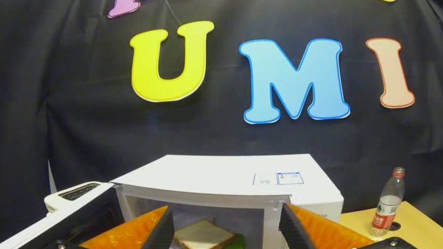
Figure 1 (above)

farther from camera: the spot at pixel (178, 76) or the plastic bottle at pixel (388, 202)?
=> The spot at pixel (178, 76).
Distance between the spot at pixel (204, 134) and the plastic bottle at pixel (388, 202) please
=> About 57.7 cm.
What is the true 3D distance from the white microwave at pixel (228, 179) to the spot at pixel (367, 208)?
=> About 56.0 cm.
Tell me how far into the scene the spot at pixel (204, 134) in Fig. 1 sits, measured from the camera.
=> About 66.4 cm.
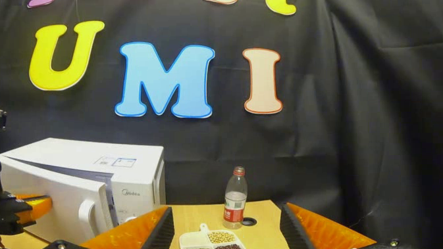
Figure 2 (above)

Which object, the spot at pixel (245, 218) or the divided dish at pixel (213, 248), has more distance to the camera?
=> The spot at pixel (245, 218).
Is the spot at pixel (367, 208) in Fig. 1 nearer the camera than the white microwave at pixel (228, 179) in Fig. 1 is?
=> No.
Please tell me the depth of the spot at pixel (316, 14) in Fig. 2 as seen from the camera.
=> About 82.7 cm.
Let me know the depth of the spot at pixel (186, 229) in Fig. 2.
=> About 51.1 cm.
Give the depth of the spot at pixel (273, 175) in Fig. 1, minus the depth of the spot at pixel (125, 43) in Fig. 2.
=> -28.3 cm.
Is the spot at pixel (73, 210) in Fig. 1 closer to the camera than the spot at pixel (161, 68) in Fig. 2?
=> Yes.
